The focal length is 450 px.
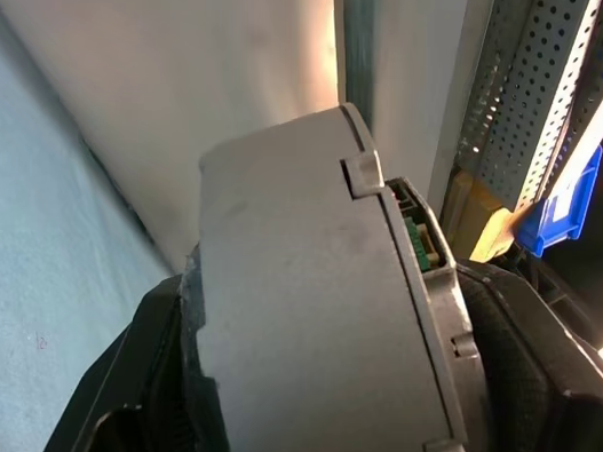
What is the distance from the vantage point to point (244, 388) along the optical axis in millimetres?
66

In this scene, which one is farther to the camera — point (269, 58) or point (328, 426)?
point (269, 58)

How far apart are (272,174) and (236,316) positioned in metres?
0.03

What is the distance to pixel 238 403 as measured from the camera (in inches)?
2.59

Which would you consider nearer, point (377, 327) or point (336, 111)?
point (377, 327)

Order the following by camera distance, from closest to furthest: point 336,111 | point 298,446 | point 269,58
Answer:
point 298,446 → point 336,111 → point 269,58

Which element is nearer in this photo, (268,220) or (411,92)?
(268,220)

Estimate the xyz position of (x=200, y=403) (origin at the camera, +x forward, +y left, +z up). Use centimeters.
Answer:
(7.0, 1.6, -2.8)

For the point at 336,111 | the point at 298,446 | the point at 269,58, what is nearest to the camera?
the point at 298,446

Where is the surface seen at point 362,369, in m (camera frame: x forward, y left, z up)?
(0.065, -0.009, -0.020)

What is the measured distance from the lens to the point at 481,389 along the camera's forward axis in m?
0.07

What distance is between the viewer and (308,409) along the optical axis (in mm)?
64

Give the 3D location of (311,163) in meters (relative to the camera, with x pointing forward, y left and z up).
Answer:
(0.081, -0.002, 0.011)

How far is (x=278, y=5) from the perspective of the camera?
0.75 m

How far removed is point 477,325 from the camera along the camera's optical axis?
79 mm

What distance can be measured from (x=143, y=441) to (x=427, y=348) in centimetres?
4.2

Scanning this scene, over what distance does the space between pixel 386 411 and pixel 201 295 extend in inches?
1.26

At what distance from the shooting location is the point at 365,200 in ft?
0.24

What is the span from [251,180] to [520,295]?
50mm

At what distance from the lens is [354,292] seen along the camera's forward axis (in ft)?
0.22

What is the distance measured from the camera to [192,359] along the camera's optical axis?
7.1cm

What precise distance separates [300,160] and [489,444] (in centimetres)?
5.5
